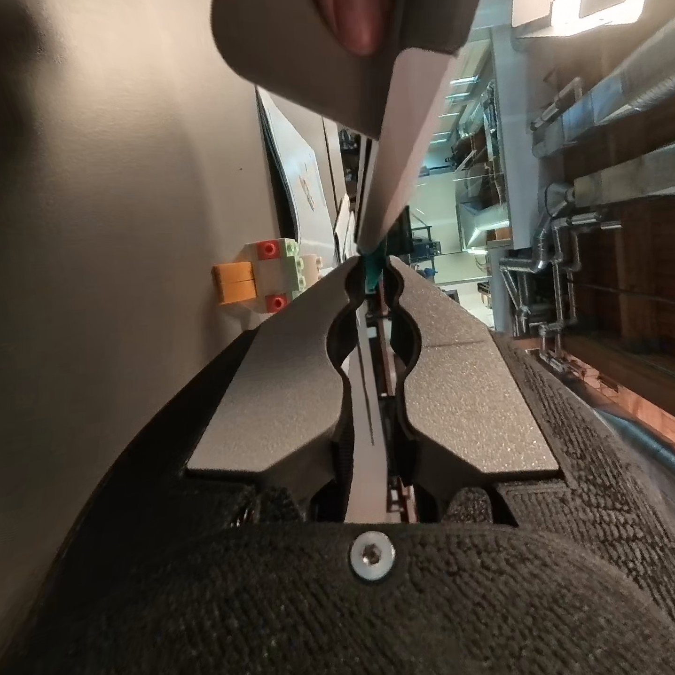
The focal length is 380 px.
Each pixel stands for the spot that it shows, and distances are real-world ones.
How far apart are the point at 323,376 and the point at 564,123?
477.7 cm

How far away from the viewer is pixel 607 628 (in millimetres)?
45

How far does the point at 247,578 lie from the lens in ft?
0.176

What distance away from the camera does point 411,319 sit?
9.8 cm

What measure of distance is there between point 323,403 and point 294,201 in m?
0.197

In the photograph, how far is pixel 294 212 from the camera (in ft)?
0.801

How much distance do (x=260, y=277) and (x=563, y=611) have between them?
150 mm

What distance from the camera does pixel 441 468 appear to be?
0.070m

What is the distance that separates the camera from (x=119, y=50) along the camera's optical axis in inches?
4.35

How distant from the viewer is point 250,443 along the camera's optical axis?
74 millimetres

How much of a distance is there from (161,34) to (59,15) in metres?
0.053

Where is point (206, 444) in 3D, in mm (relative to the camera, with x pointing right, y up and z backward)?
(-23, -19, -75)

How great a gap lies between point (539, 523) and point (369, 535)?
0.085 feet

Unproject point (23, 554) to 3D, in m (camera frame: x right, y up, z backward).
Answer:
(-0.055, -0.037, -0.079)

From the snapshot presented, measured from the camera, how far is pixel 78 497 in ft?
0.296

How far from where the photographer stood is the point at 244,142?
7.87 inches

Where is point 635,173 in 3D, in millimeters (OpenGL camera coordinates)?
(2440, 1342, -2703)
